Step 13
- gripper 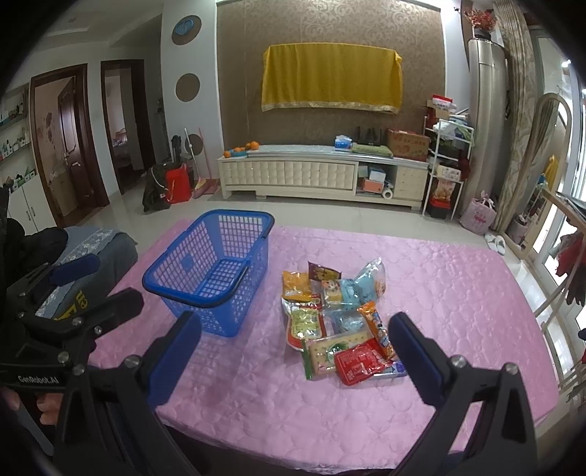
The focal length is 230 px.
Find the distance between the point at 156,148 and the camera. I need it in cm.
252.6 cm.
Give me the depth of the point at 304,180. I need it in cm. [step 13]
161.9 cm.
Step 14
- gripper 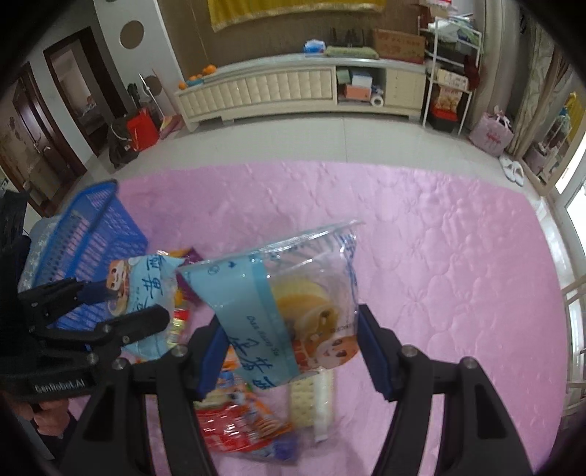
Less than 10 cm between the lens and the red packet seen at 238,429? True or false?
False.
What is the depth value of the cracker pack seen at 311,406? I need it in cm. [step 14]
17.4 cm.
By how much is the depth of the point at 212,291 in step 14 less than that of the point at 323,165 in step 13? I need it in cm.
142.6 cm.
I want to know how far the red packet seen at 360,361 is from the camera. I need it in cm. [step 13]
29.0 cm.
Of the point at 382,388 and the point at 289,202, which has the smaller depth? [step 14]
The point at 382,388.
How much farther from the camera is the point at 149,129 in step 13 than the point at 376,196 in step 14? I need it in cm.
204.2 cm.
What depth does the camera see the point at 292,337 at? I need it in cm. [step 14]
10.4 cm.
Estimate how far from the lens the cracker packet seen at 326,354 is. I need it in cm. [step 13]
30.8 cm.
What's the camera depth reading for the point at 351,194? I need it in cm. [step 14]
31.5 cm.
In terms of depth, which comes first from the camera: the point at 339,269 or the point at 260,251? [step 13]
The point at 260,251.
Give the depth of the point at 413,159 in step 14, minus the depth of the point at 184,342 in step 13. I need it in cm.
86.6 cm.
